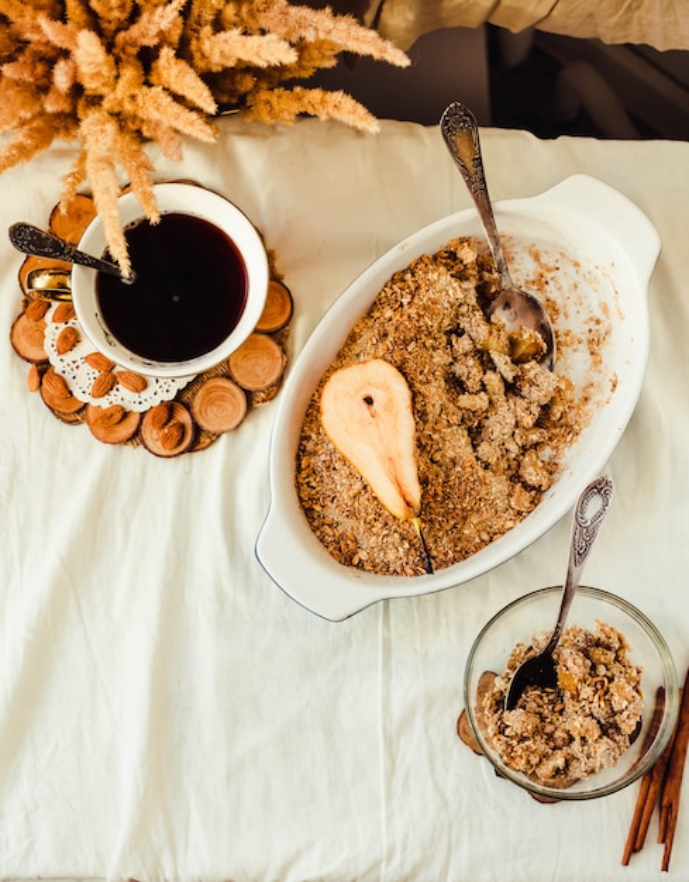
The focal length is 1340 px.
**Question:** Find the true width of the cinnamon stick at column 646, row 788.
**Answer:** The cinnamon stick at column 646, row 788 has a width of 1.0 centimeters.

**Question:** camera to the small teaspoon on saucer at column 59, row 250 distance pls
**Answer:** The z-distance from the camera to the small teaspoon on saucer at column 59, row 250 is 68.1 centimeters.

**Question:** Camera-to-glass bowl at column 585, row 617 range?
**Answer:** The camera's distance to the glass bowl at column 585, row 617 comes out to 74.8 centimeters.

**Question:** Length of the cinnamon stick at column 646, row 788 (longest side)?
**Answer:** Taking its longest dimension, the cinnamon stick at column 646, row 788 measures about 9.9 centimeters.

**Question:** What would you say the width of the wooden slice trivet at column 190, row 402 is?
**Answer:** The physical width of the wooden slice trivet at column 190, row 402 comes out to 14.8 centimeters.

**Question:** Could you tell me the width of the white ceramic cup at column 189, row 207?
**Answer:** For the white ceramic cup at column 189, row 207, the width is 9.9 centimeters.

**Question:** Tell me how wide the glass bowl at column 585, row 617 is.
**Answer:** From the image, the width of the glass bowl at column 585, row 617 is estimated at 11.7 centimeters.

